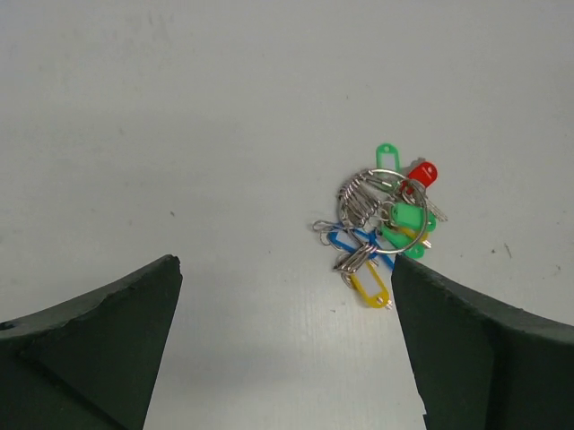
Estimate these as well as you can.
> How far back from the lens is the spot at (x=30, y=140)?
About 11.7 inches
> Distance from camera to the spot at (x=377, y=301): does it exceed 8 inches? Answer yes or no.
Yes
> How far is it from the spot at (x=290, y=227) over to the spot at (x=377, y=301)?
About 3.9 inches
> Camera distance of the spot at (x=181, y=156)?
About 12.4 inches
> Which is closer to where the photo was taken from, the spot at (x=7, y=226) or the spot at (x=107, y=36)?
The spot at (x=7, y=226)
